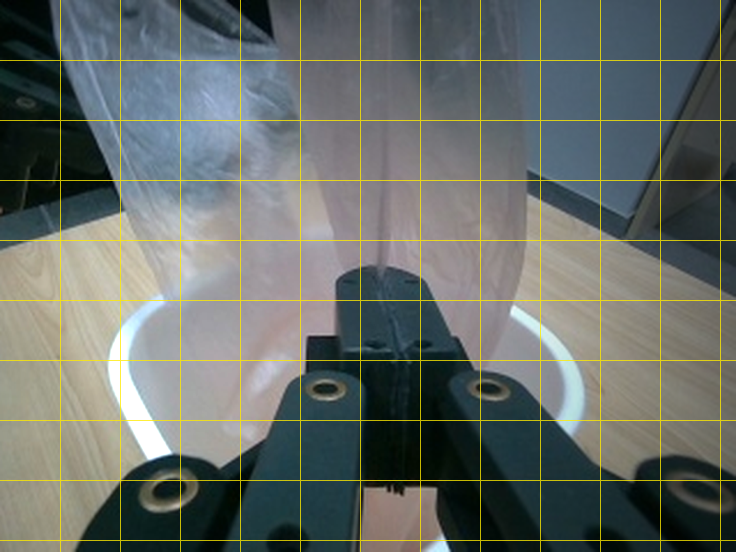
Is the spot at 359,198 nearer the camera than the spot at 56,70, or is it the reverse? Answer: the spot at 359,198
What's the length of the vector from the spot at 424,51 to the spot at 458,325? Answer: 7.7 centimeters
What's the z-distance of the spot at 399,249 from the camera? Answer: 13.9 centimeters
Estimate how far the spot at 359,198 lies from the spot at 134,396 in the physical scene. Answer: 8.6 centimeters
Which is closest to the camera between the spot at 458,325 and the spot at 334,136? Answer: the spot at 334,136
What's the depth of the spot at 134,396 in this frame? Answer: 14.0 centimeters
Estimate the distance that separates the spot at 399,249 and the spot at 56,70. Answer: 14.2 centimeters
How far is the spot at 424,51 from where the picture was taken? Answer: 12.3 centimeters
